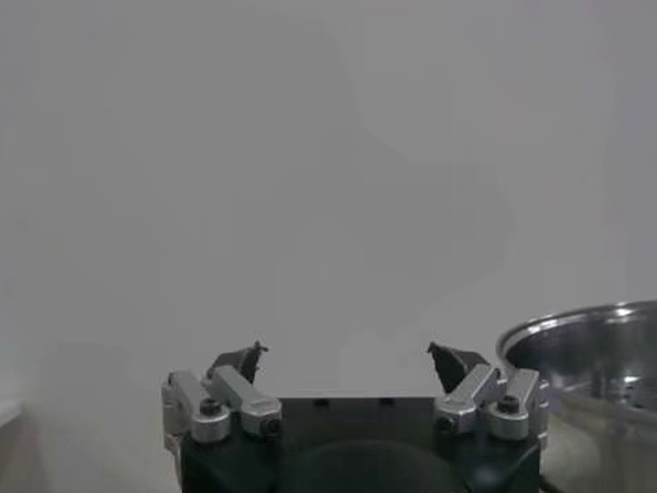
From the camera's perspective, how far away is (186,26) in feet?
1.92

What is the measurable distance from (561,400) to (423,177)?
0.39 meters

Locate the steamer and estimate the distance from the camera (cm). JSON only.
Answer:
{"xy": [649, 352], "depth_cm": 41.6}

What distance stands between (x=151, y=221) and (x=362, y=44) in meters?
0.37

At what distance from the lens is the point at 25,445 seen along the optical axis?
62.8 cm

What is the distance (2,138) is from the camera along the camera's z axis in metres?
0.59

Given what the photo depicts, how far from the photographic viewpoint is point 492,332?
2.097ft

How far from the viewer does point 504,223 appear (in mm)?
623

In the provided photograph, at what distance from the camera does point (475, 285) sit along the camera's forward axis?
630 millimetres

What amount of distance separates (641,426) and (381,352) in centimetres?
42.0

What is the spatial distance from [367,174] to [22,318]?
515mm

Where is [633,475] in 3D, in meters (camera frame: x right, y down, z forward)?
(0.160, 0.120, 0.235)

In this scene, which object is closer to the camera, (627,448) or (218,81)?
(627,448)

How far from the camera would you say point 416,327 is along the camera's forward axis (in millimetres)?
634

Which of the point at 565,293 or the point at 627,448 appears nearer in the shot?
the point at 627,448

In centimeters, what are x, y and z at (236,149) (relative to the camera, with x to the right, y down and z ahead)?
(-12.4, -12.9, 60.1)

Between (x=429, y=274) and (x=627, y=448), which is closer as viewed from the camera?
(x=627, y=448)

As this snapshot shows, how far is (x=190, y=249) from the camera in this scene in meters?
0.61
